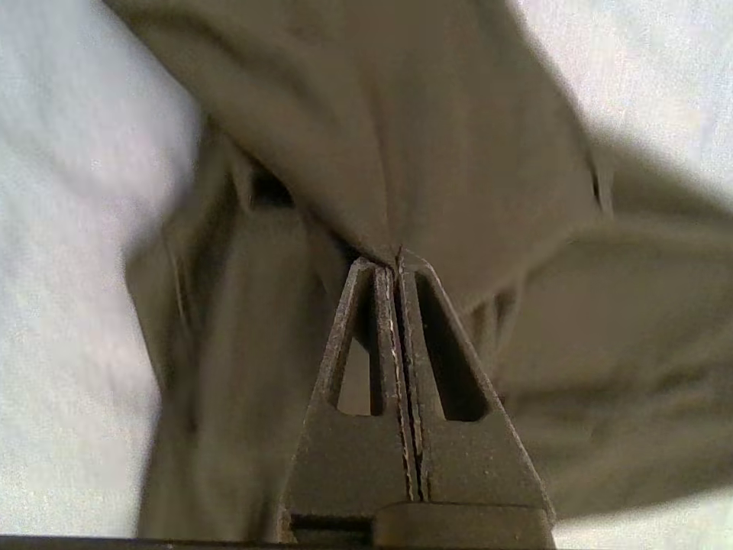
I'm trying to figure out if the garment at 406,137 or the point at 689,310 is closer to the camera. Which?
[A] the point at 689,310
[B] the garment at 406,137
B
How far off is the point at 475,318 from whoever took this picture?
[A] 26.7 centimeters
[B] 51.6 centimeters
A
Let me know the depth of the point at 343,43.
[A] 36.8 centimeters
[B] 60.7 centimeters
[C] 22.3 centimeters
C
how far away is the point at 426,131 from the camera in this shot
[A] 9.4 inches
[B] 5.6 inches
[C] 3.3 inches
A
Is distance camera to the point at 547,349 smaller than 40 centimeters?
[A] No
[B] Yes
B
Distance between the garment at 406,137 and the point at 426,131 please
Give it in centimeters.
1.2 centimeters
